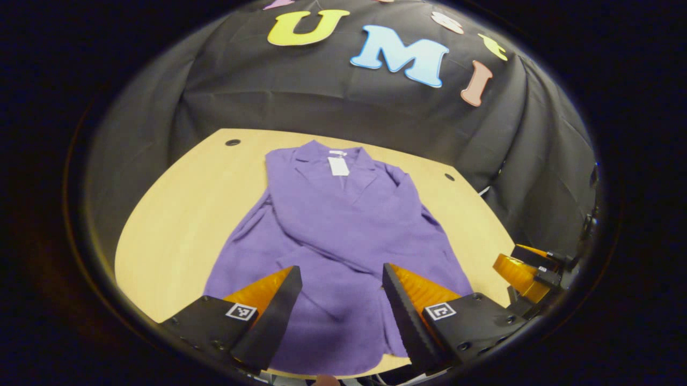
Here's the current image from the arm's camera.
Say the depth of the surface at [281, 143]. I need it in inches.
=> It's 22.7 inches away.
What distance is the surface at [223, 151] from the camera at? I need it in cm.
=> It's 46.2 centimeters away.
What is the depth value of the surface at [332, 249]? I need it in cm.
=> Close to 25.3 centimeters.
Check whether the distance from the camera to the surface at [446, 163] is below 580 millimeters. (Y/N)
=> N
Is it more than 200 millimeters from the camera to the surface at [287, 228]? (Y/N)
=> Y
